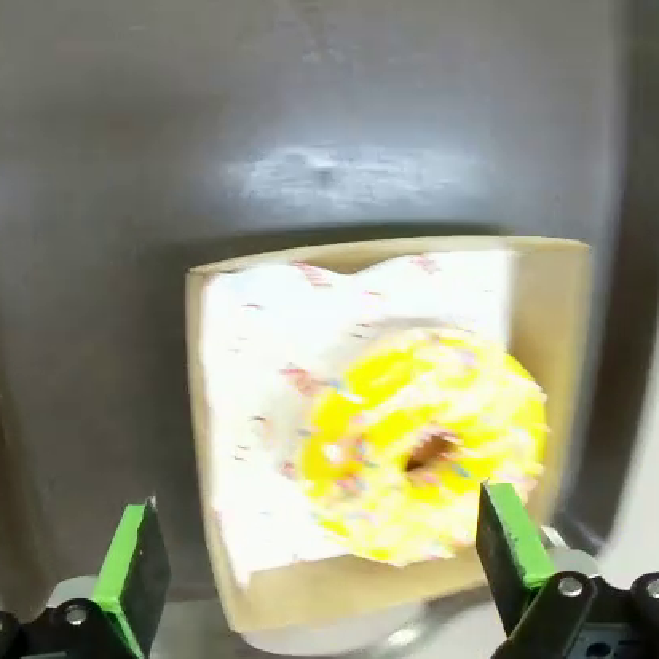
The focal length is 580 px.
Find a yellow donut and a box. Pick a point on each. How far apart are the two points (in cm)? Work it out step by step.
Yellow donut: at (434, 414), depth ~ 18.9 cm
Box: at (307, 592), depth ~ 21.7 cm
Offset across the image ~ 9.1 cm
Depth offset = 21.7 - 18.9 = 2.8 cm
Straight-line distance = sqrt(offset across the image**2 + depth offset**2) = sqrt(9.1**2 + 2.8**2) = 9.5 cm
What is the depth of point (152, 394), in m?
0.20
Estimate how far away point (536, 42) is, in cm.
19.7
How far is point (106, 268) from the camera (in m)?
0.19
